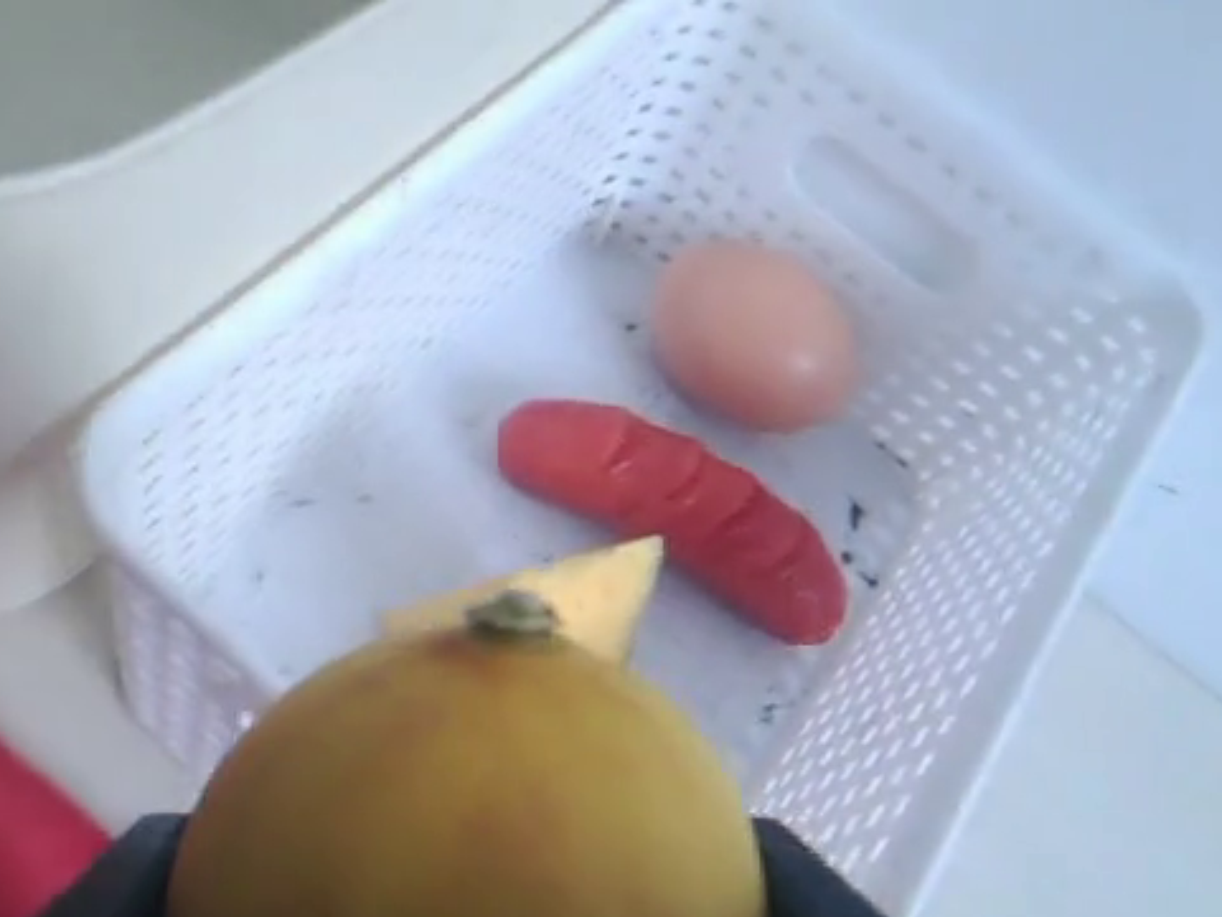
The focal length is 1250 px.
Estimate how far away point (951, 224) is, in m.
0.299
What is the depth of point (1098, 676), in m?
0.339
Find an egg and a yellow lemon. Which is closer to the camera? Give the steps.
Egg: pixel (748, 331), depth: about 31.4 cm
Yellow lemon: pixel (471, 890), depth: about 8.6 cm
Depths: 8.6 < 31.4
Closer: yellow lemon
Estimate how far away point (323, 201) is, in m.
0.216
